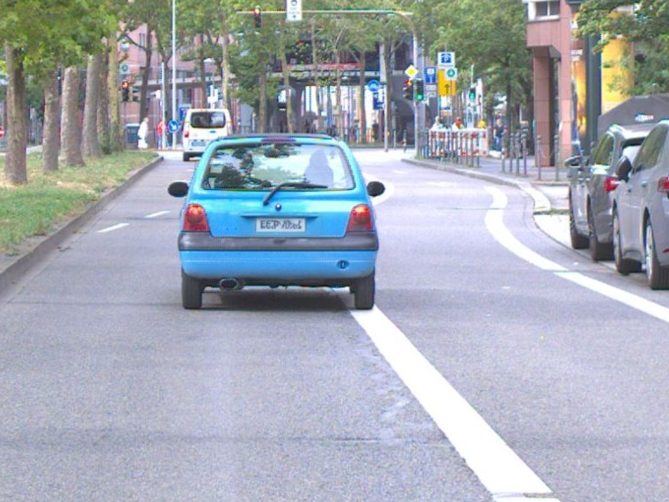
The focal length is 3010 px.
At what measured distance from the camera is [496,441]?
1427 centimetres

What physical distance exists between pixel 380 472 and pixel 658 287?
14.7m

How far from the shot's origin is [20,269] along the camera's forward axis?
26.5 m

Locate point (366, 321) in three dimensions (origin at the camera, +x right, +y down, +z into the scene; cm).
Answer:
(24, 53, 2281)

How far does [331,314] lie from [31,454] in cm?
1002

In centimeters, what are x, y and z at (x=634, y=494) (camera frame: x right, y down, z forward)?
(122, 98, 1229)

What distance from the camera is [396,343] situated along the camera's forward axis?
20.5m

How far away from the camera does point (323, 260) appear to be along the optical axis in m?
23.0

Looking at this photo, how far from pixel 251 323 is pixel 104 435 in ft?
26.1

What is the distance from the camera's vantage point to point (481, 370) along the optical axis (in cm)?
1823

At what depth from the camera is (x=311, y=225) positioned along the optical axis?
23.0 metres

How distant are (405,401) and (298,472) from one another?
11.5 ft

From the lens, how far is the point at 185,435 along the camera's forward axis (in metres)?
14.3

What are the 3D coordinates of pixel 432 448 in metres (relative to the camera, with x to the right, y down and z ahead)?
(0.46, 0.92, 14.07)

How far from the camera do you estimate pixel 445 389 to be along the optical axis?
56.1ft

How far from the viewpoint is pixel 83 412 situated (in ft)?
50.6
